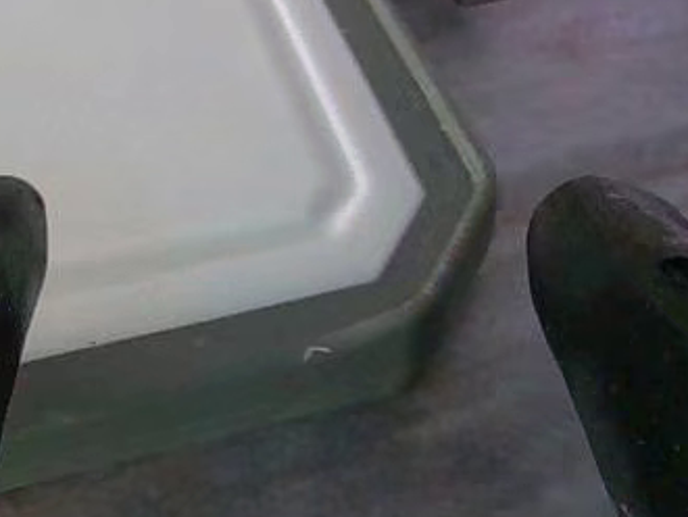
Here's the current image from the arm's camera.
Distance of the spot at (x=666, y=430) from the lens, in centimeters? It's 7.9 centimeters away.
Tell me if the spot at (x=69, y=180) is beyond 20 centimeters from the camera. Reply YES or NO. NO
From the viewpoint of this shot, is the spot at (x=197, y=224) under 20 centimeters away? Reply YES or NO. YES
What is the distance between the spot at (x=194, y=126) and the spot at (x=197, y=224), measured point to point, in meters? Around 0.020 meters.
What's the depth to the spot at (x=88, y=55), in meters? About 0.144 meters.
